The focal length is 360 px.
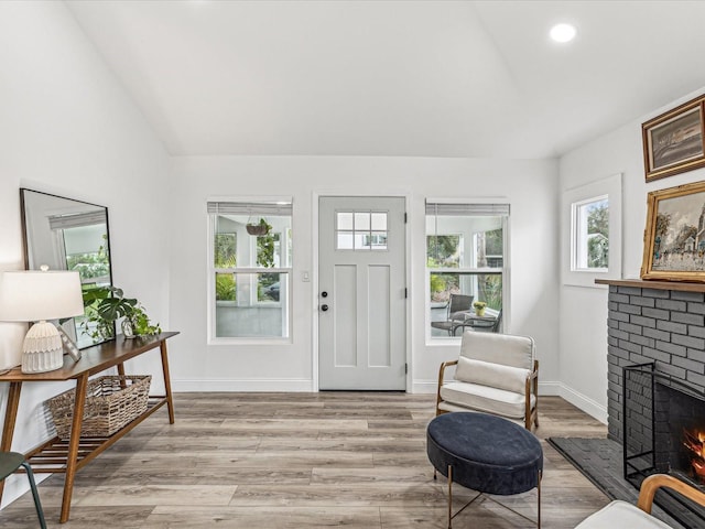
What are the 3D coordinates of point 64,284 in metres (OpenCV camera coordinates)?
(-1.54, 0.11, 1.95)

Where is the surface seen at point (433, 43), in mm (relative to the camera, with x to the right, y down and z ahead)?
(583, -1590, 2623)

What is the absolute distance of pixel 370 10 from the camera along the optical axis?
8.01 feet

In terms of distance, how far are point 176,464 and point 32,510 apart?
0.71m

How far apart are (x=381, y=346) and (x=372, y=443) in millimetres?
1177

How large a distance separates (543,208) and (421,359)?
1.96 meters

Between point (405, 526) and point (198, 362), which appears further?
point (198, 362)

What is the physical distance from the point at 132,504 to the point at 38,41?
2.76 m

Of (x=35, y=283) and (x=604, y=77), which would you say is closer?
(x=35, y=283)

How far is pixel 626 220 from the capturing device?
9.24 feet

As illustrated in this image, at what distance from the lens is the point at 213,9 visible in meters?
2.44

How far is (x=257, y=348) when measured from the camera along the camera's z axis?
3713mm

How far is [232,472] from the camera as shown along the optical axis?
7.52ft

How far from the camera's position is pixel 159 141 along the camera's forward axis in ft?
11.5

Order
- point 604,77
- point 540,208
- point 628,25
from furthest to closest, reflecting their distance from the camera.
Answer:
point 540,208, point 604,77, point 628,25

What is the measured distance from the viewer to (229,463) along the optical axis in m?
2.39

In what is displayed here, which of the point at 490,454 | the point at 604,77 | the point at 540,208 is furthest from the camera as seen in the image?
the point at 540,208

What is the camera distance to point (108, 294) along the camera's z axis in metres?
2.69

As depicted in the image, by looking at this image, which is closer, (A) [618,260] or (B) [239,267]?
(A) [618,260]

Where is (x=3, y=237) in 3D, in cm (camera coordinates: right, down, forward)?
(-190, -15, 199)

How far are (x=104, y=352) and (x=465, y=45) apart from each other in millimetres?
3261

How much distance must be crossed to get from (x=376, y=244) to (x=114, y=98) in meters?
2.54

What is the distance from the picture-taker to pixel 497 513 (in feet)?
6.27
